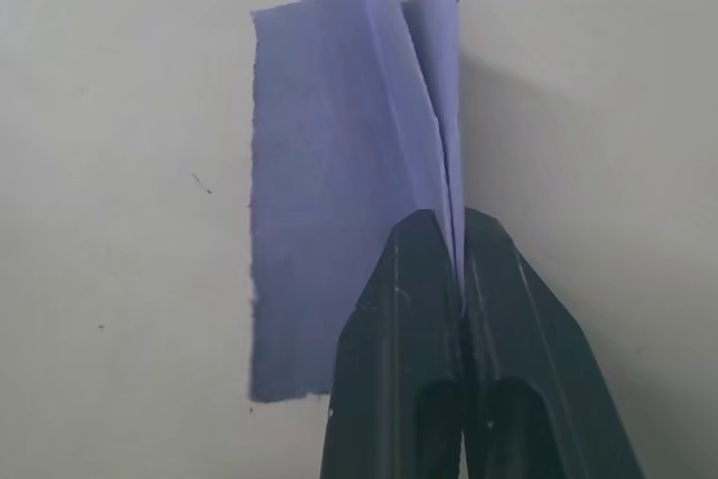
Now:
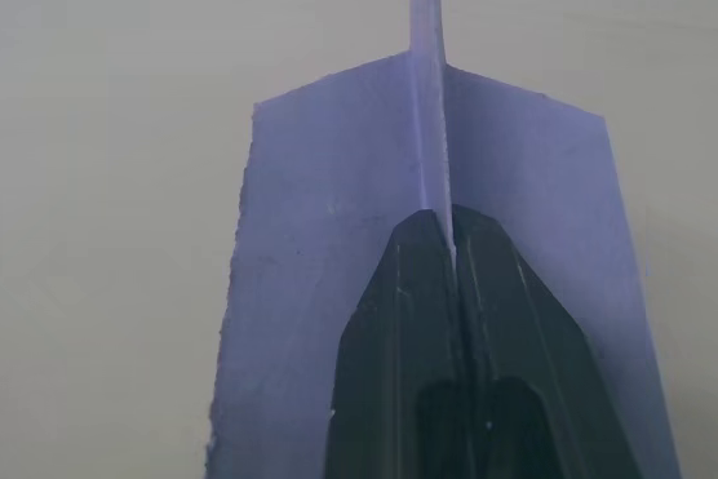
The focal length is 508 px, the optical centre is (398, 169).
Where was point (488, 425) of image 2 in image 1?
on the gripper
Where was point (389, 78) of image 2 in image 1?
moved
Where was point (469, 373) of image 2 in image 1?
on the gripper
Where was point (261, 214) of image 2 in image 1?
moved
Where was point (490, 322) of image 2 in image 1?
on the gripper
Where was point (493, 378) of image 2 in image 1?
on the gripper
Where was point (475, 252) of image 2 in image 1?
on the gripper
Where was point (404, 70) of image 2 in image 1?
moved
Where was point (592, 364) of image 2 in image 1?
on the gripper
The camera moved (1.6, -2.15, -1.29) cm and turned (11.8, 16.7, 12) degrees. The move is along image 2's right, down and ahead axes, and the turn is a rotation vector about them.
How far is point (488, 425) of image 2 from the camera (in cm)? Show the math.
In image 1: it moves with the camera, so can't triangulate
Depth ≈ 6.1 cm
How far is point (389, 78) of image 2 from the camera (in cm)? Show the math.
In image 1: it moved, so can't triangulate
Depth ≈ 12.5 cm
